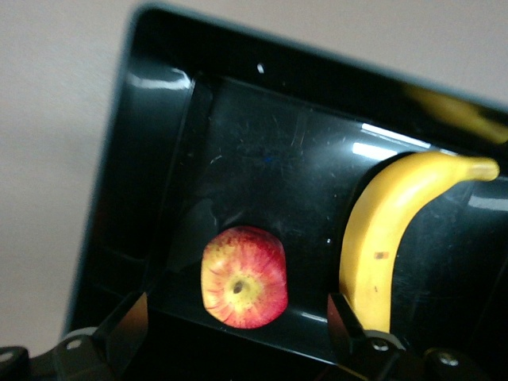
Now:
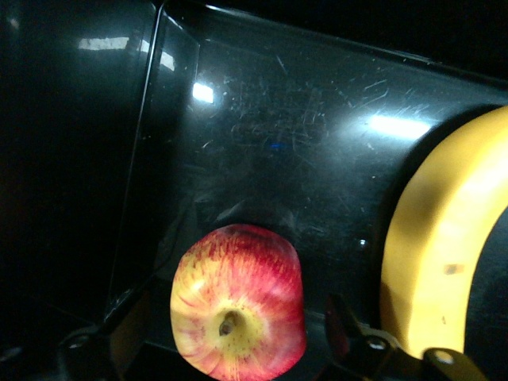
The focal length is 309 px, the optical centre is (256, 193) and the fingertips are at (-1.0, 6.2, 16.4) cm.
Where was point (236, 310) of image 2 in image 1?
[244, 278]
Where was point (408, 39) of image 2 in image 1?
[357, 107]
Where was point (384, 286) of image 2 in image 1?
[341, 270]
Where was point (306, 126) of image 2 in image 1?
[291, 160]
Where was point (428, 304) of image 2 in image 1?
[365, 279]
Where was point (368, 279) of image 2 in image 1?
[331, 266]
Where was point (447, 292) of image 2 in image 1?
[377, 271]
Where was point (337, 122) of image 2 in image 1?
[311, 158]
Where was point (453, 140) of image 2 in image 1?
[383, 174]
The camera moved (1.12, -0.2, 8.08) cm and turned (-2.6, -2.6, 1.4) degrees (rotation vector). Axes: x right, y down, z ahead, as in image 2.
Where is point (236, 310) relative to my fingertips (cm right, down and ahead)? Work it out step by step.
Match in image 1: (244, 278)
Lens distortion: small
With the camera's turn undone = (244, 278) rotated by (2.6, 2.6, -1.4) degrees = (260, 263)
Disparity in y = 263 - 310 = -47 px
Pixels from centre = 263 - 193 = 70 px
Depth = (focal length * move down - pixels from centre * move ahead) / disparity = (309 * (-0.2) - 70 * 8.08) / (-47) = (-61.8 - 565.6) / (-47) = -627.4 / (-47) = 13.3 cm
Right of the camera = (x - centre x) * depth / focal length = (236 - 256) * 13.3 / 309 = -0.9 cm
Down from the camera = (y - centre y) * depth / focal length = (310 - 193) * 13.3 / 309 = 5.0 cm
From the fingertips = (right, down, depth) - fingertips = (-0.9, 5.0, 13.3) - (-1.0, 6.2, 16.4) = (0.1, -1.2, -3.1) cm
Between the fingers? maybe
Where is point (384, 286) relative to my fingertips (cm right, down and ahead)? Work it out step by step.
Match in image 1: (341, 270)
Lens distortion: small
With the camera's turn undone = (341, 270) rotated by (2.6, 2.6, -1.4) degrees = (357, 254)
Disparity in y = 254 - 286 = -32 px
Pixels from centre = 254 - 193 = 61 px
Depth = (focal length * move down - pixels from centre * move ahead) / disparity = (309 * (-0.2) - 61 * 8.08) / (-32) = (-61.8 - 492.88) / (-32) = -554.68 / (-32) = 17.3 cm
Right of the camera = (x - centre x) * depth / focal length = (384 - 256) * 17.3 / 309 = 7.2 cm
Down from the camera = (y - centre y) * depth / focal length = (286 - 193) * 17.3 / 309 = 5.2 cm
From the fingertips = (right, down, depth) - fingertips = (7.2, 5.2, 17.3) - (-1.0, 6.2, 16.4) = (8.2, -1.0, 0.9) cm
Between the fingers? no
